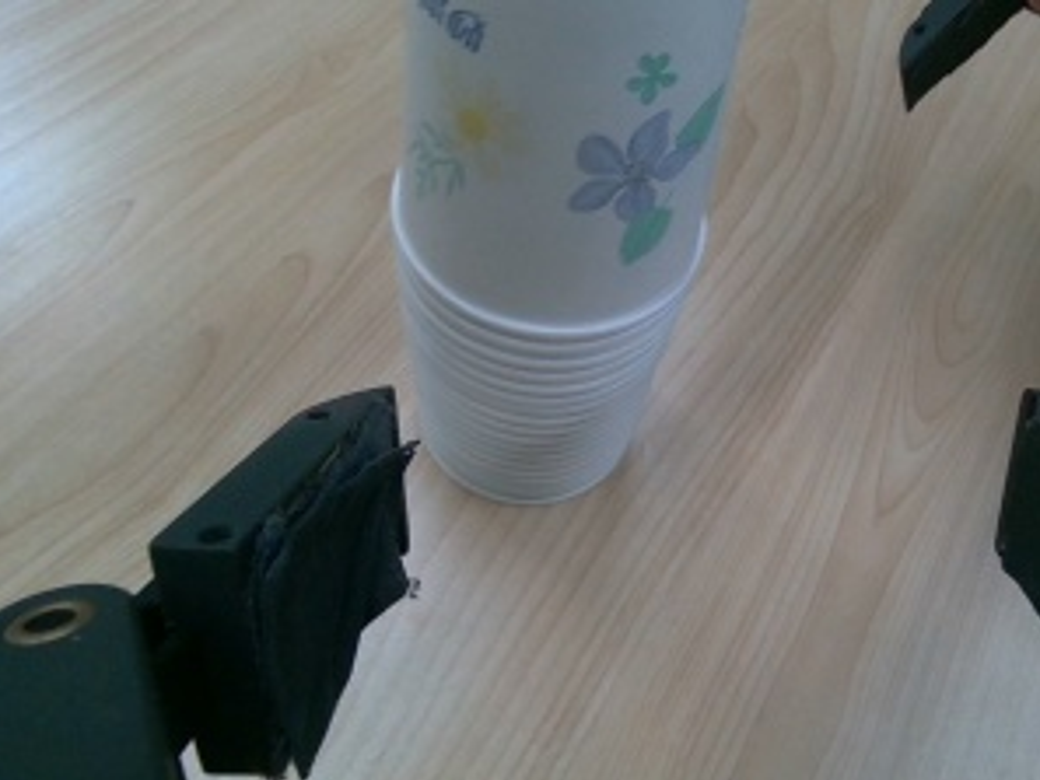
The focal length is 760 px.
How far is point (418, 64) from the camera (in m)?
0.127
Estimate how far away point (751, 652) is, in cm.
23.0
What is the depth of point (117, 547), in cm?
21.4
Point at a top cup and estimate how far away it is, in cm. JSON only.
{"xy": [569, 96], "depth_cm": 11.7}
